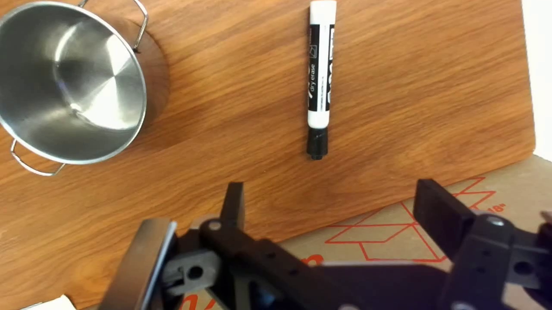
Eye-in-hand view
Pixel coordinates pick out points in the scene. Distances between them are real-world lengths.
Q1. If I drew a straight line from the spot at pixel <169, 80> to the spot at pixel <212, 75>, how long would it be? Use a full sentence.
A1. The estimated distance from the spot at pixel <212, 75> to the spot at pixel <169, 80> is 1.4 in.

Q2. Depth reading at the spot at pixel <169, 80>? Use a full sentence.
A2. Looking through the camera, the spot at pixel <169, 80> is about 10.2 in away.

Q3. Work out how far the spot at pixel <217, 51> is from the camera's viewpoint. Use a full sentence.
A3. The spot at pixel <217, 51> sits 10.0 in from the camera.

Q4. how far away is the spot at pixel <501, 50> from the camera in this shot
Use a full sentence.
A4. Along the camera's viewing axis, the spot at pixel <501, 50> is 10.2 in out.

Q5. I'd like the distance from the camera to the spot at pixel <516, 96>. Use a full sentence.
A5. The camera is separated from the spot at pixel <516, 96> by 10.7 in.

